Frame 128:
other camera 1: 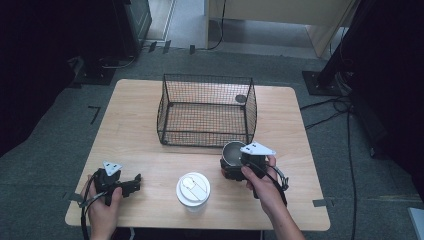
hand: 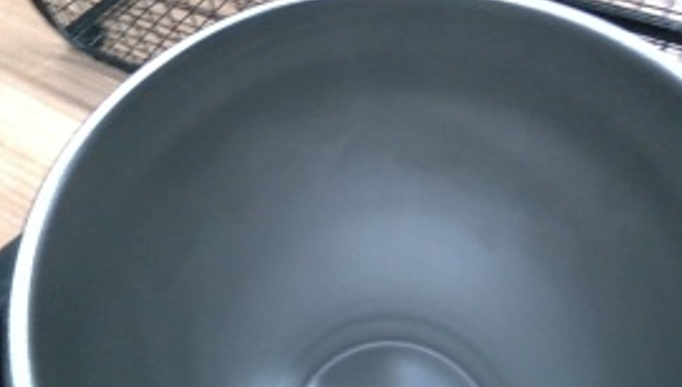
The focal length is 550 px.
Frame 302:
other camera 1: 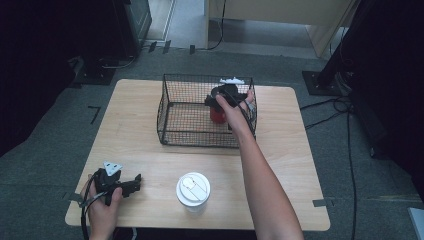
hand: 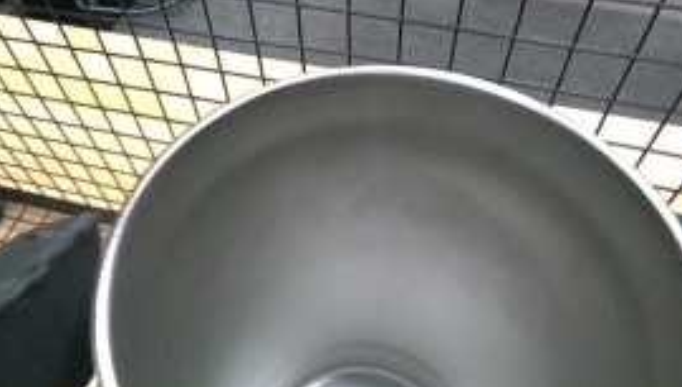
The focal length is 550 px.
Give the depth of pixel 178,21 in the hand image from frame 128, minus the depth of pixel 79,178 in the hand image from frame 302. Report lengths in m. 0.039 m
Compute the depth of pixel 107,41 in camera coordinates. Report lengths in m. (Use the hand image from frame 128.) about 0.297 m
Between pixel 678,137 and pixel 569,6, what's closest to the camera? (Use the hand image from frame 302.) pixel 678,137
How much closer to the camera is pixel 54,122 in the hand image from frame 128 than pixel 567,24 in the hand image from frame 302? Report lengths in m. 1.036 m
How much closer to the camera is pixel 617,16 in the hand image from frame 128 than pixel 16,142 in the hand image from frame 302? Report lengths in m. 0.169 m
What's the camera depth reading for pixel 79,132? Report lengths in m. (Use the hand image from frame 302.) about 0.292 m
